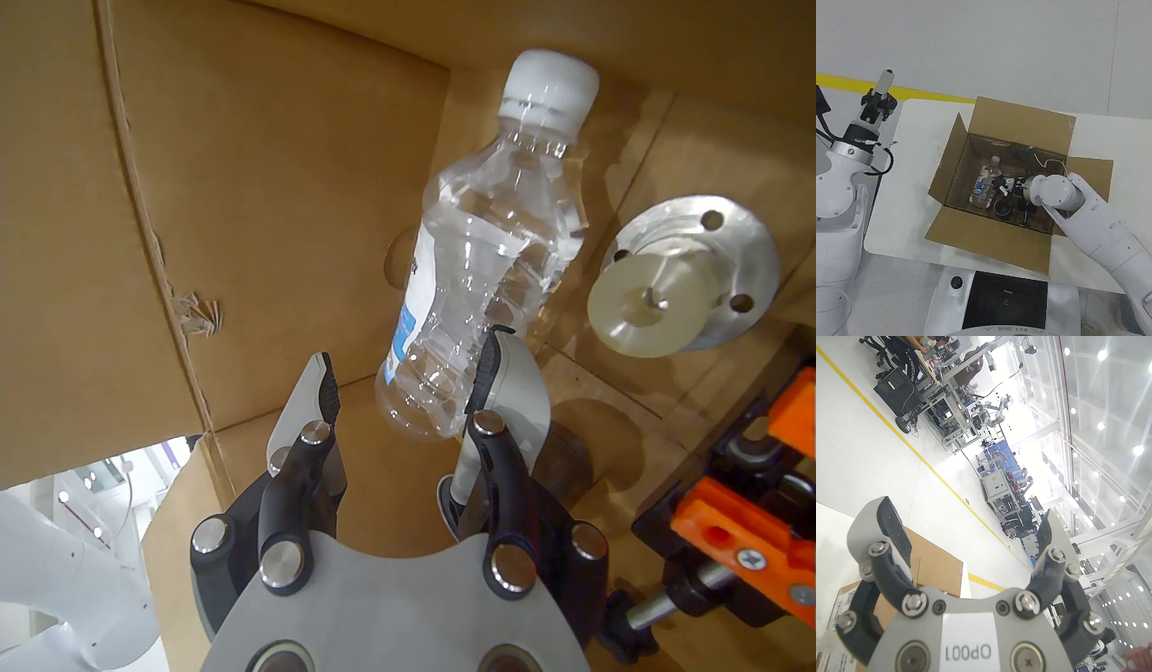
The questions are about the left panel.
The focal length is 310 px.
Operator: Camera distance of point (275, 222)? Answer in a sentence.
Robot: The depth of point (275, 222) is 7.1 inches.
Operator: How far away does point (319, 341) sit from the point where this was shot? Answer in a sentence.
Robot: By my estimate, point (319, 341) is 9.5 inches from the camera.
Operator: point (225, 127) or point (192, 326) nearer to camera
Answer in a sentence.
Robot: Of the two, point (225, 127) and point (192, 326), the one nearest the camera is point (225, 127).
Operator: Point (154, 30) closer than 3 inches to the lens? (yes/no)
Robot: No
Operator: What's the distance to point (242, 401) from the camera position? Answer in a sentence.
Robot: Point (242, 401) is at a depth of 8.9 inches.
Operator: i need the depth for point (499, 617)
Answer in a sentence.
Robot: The distance between the camera and point (499, 617) comes out to 2.2 inches.
